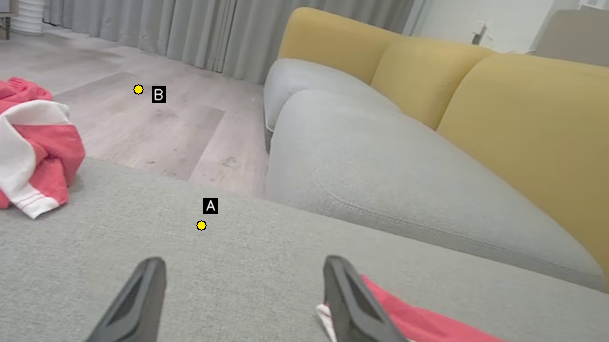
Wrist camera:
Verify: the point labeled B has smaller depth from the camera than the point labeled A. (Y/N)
N
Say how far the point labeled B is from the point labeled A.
2.124 m
